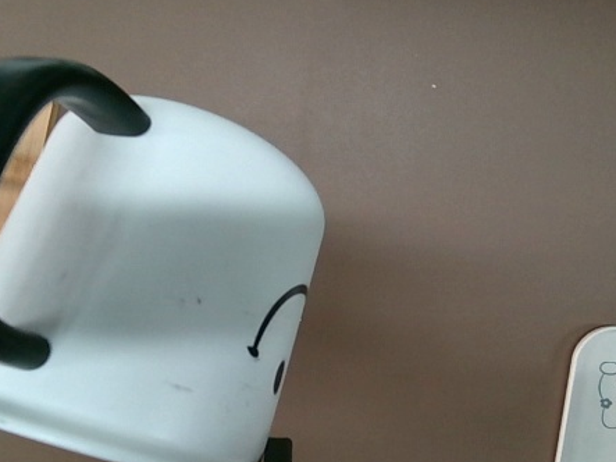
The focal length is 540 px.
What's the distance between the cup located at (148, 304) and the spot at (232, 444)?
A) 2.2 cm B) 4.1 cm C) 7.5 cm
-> B)
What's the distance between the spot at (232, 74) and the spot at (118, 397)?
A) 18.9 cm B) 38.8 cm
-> B)
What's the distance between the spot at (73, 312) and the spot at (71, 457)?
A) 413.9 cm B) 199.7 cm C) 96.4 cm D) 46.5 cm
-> D)
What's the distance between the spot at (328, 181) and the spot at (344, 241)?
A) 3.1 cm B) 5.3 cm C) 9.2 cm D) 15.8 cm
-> B)
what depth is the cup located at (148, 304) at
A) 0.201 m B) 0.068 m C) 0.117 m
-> C)
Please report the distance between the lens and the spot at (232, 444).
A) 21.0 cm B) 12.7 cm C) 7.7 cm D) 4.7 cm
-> B)
